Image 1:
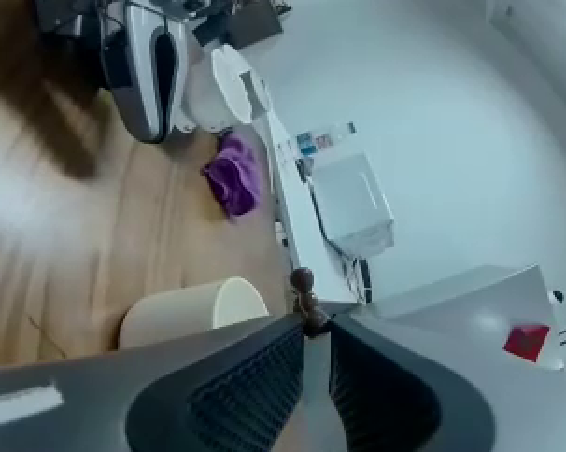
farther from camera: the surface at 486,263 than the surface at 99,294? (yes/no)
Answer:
yes
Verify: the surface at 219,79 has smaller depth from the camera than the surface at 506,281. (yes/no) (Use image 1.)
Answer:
yes
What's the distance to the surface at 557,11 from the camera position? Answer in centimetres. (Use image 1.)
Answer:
112.8 centimeters
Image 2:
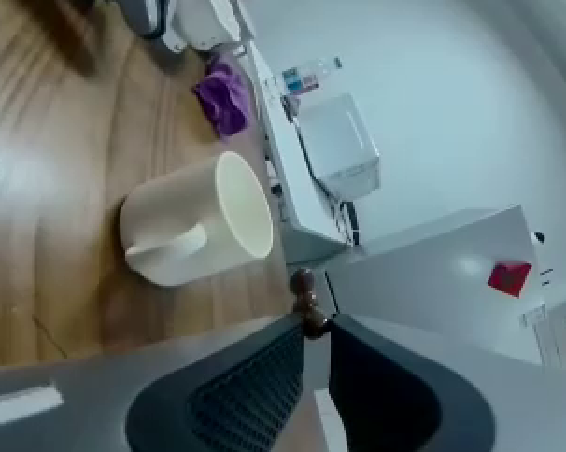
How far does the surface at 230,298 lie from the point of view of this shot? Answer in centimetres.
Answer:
31.8 centimeters
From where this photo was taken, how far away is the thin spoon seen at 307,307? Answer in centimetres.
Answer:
11.2 centimeters
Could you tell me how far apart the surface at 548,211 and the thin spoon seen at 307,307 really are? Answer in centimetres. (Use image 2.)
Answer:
203.5 centimeters
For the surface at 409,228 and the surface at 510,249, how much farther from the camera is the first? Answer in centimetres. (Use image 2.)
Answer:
57.3 centimeters
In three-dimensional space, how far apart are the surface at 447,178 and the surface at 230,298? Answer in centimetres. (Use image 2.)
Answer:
167.5 centimeters
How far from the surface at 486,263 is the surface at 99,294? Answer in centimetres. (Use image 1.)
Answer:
179.9 centimeters
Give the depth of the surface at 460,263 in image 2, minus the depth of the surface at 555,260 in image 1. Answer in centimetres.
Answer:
-29.7 centimeters
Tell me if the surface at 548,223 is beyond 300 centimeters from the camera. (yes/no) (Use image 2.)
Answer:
no
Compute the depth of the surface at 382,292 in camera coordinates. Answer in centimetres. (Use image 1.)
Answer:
159.8 centimeters
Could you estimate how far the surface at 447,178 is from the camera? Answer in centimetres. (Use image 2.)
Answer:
154.9 centimeters
